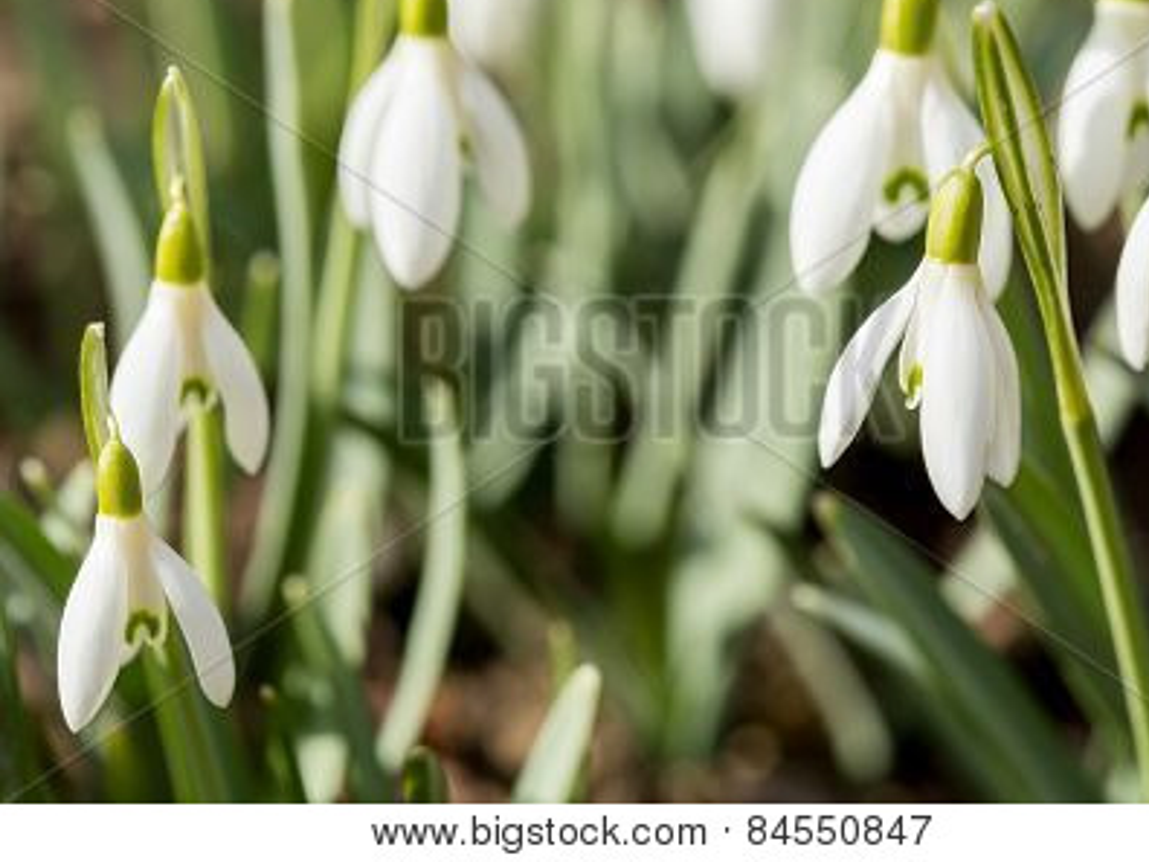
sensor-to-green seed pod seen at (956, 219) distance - 25.3 cm
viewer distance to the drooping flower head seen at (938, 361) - 25.5 cm
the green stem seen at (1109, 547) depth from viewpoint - 26.9 cm
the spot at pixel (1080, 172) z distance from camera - 28.0 cm
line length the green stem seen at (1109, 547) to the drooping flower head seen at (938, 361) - 2.5 cm
